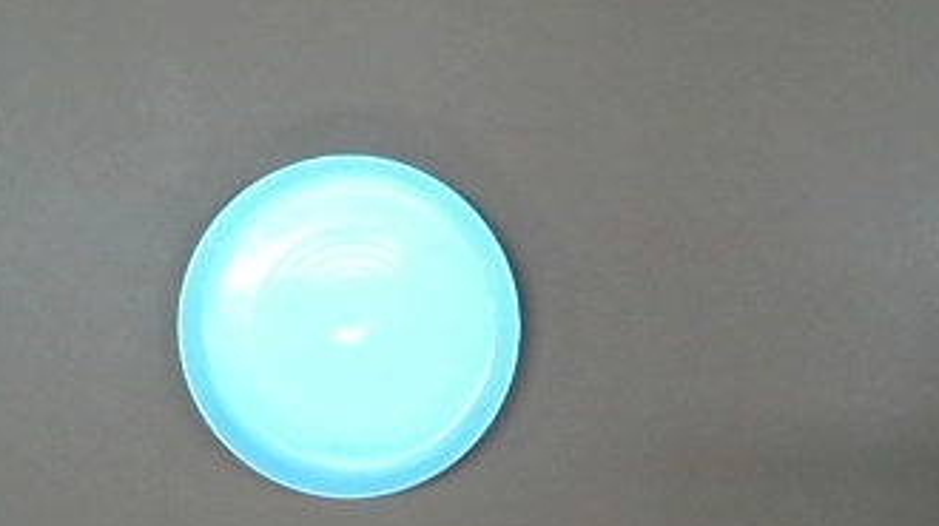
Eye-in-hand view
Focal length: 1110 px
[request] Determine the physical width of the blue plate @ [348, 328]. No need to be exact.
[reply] 19 cm
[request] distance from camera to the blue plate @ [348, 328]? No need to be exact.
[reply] 61 cm
